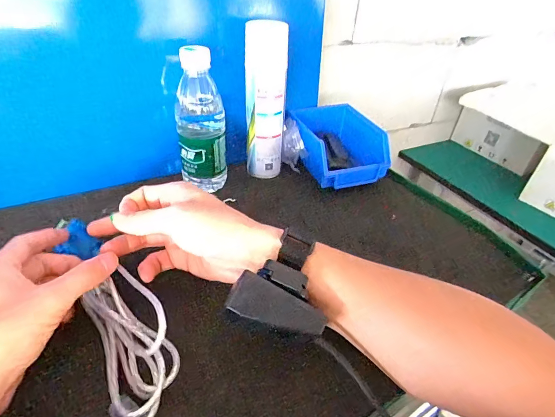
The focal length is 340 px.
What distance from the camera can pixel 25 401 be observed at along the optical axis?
0.24 m

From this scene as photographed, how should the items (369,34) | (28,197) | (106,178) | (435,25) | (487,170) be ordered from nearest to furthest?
(28,197) → (106,178) → (487,170) → (435,25) → (369,34)

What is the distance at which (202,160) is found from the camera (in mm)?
429

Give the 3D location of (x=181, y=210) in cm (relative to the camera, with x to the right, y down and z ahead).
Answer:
(-7.8, 0.2, 27.6)

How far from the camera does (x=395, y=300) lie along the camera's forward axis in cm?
25.9

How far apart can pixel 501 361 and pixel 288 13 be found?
483mm

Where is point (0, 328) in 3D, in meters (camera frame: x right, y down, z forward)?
(-0.173, 0.075, 0.213)

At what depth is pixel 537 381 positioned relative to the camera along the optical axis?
8.50 inches

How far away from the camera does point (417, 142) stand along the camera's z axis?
2.937 ft

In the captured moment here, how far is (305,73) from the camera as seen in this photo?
0.52 meters

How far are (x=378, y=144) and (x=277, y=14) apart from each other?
237 millimetres

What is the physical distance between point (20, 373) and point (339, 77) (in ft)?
4.27

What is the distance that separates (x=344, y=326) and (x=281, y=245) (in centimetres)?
7.8

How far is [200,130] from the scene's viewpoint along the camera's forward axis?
1.364 feet

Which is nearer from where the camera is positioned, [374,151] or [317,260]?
[317,260]

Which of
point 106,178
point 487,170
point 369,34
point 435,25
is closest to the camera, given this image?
point 106,178

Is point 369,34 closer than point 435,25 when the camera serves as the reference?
No

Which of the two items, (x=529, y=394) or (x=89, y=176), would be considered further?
(x=89, y=176)

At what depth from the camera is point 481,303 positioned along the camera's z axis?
0.837 feet

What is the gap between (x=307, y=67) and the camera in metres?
0.52

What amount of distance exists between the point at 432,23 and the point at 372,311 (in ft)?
4.67

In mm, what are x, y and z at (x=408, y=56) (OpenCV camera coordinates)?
(377, -436, 979)

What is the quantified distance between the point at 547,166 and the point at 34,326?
2.639ft
